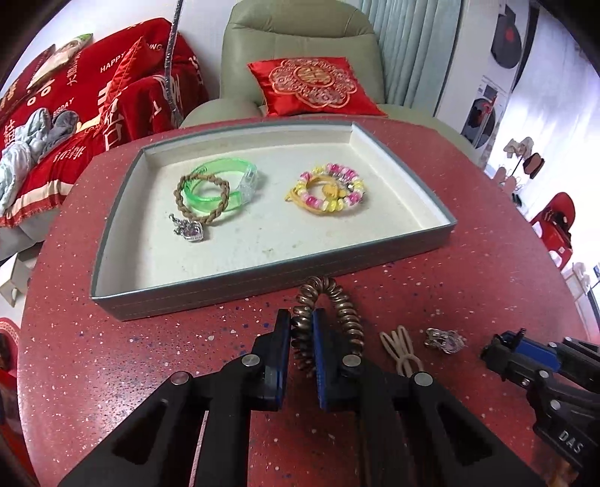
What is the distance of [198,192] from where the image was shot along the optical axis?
210 mm

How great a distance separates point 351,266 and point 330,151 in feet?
0.623

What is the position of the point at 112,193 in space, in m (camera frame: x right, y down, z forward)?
(-0.242, -0.080, 0.213)

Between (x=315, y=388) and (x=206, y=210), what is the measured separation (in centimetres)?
16.7

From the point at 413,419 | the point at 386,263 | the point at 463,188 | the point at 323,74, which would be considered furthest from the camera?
the point at 323,74

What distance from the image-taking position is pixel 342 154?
28.5 cm

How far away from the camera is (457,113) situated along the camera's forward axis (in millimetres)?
855

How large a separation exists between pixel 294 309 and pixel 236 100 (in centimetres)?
79.4

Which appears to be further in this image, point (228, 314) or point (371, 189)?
point (371, 189)

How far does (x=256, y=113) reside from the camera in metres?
0.624

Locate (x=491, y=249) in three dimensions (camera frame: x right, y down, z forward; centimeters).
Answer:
(23.0, -0.8, 21.3)

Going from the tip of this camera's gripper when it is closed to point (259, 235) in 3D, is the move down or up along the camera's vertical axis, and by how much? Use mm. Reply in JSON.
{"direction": "up", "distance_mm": 51}

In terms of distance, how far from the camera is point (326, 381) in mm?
71

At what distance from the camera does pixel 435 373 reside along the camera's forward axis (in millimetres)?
129

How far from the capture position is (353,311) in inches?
5.09

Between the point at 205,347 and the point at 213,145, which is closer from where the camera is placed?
the point at 205,347

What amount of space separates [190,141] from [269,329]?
240mm

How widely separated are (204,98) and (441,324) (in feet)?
4.854

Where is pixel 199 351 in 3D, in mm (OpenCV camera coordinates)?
(-65, 61, 128)

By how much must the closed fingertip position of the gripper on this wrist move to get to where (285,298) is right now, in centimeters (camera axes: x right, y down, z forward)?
(-1.2, -0.5, 2.7)

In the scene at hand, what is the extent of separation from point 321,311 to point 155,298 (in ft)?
0.328

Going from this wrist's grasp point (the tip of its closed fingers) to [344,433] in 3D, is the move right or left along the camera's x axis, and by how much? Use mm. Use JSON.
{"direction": "right", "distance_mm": 25}

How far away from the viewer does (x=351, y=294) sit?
16.4 cm

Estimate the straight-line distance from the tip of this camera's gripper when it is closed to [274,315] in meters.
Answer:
0.026

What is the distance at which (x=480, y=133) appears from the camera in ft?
3.313

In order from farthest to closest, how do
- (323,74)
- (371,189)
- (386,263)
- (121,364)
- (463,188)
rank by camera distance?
(323,74) > (463,188) > (371,189) > (386,263) > (121,364)

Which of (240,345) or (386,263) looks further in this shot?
(386,263)
